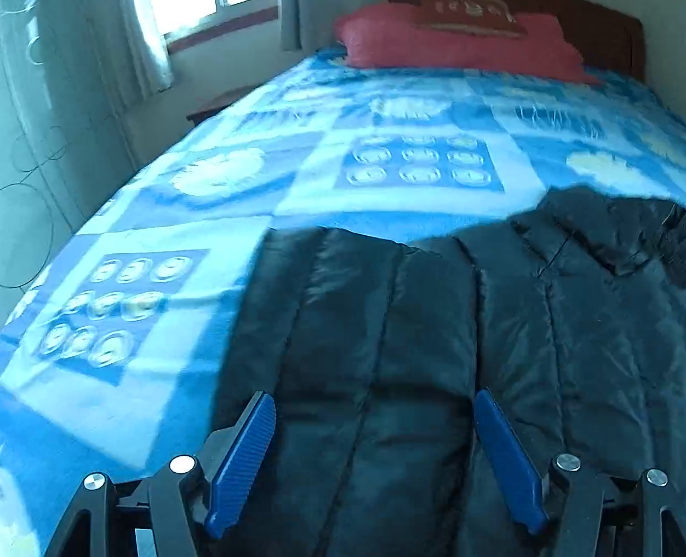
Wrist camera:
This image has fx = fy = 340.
In this image, the depth of pixel column 352, row 497 is roughly 0.091 m.
From the lens, pixel column 634, row 390 is about 0.100 m away.
Looking through the camera, pixel column 275, row 349 is about 0.133 m away.
Relative to the camera, pixel column 501, row 464 sits at a depth of 0.076 m.
Pixel column 381, row 530 lies at roughly 0.082 m from the camera.
The range from the camera to pixel column 495, row 375 is 0.117 m.
Relative to the camera, pixel column 370, row 170 sits at a depth of 0.318 m.
The direct distance between pixel column 370, row 170 and pixel column 501, row 464 works out to 0.290 m.
